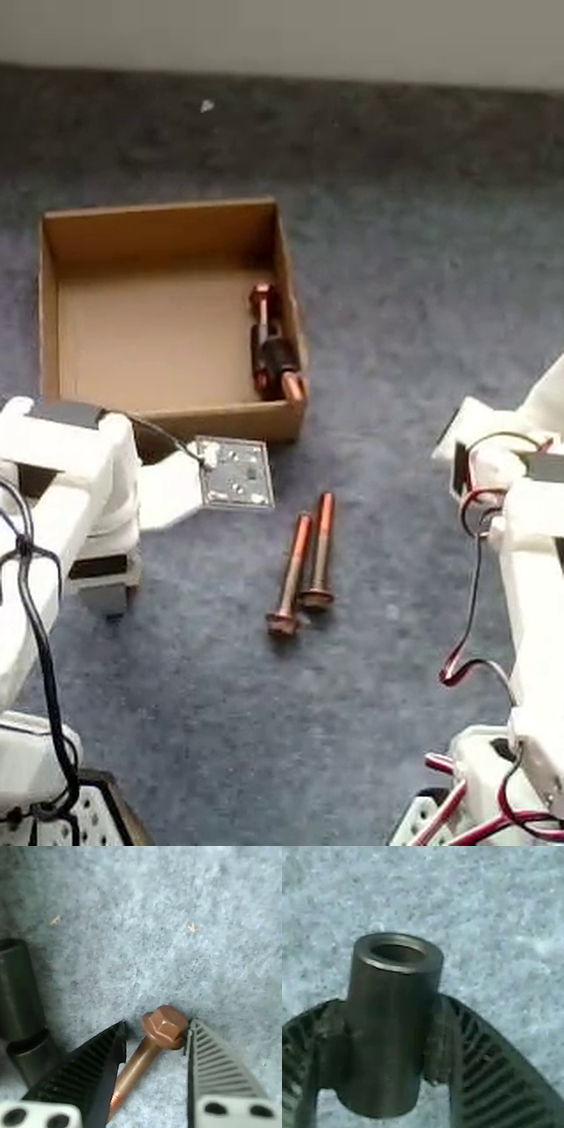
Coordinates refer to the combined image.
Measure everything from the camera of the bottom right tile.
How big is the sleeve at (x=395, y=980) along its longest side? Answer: 3.7 cm.
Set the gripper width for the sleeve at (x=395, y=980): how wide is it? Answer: 1.7 cm.
